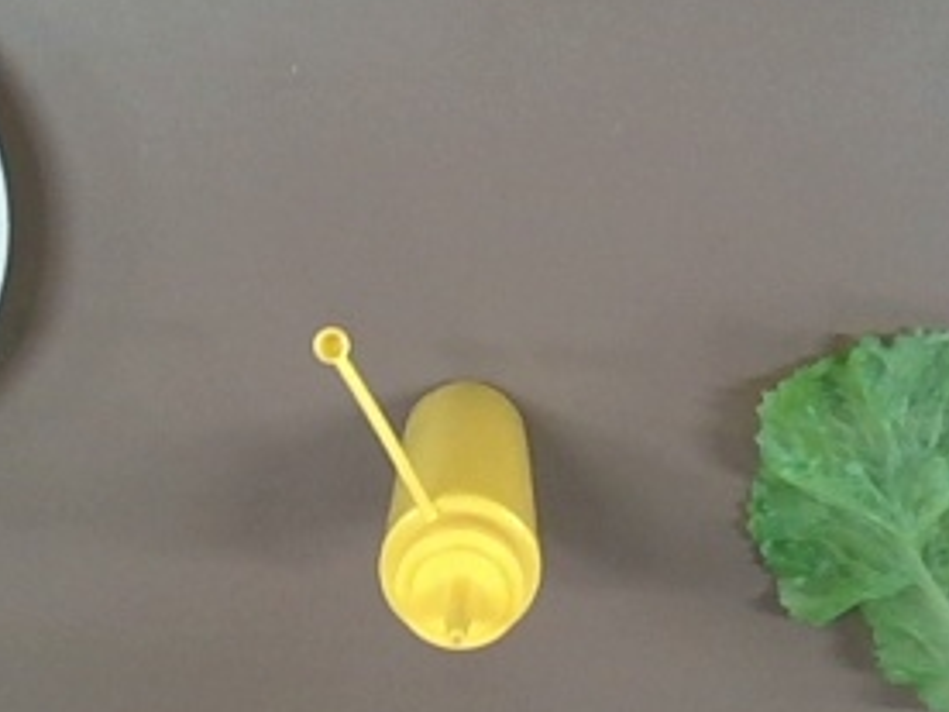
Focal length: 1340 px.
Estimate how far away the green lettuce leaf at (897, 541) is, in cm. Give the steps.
True size ≈ 13.9 cm
Endpoints: (887, 340), (905, 687)
Size in the image = sqrt((905 - 887)^2 + (687 - 340)^2) = 347 px
Distance = focal length * true size / size in the image = 1340 * 13.9 / 347 = 53.7 cm
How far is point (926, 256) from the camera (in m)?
0.503
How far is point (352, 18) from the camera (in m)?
0.487
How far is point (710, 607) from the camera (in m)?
0.544
